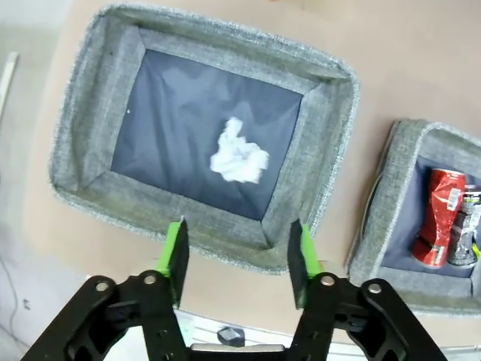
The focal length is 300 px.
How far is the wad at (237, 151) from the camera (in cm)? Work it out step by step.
Actual size ≈ 6.4 cm
Endpoints: (218, 143), (267, 166)
Apparent size = sqrt((267 - 218)^2 + (166 - 143)^2) = 54 px
Distance = focal length * actual size / apparent size = 300 * 6.4 / 54 = 35.6 cm
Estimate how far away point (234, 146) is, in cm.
35.8
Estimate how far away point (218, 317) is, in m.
0.38
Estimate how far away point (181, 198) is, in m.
0.37
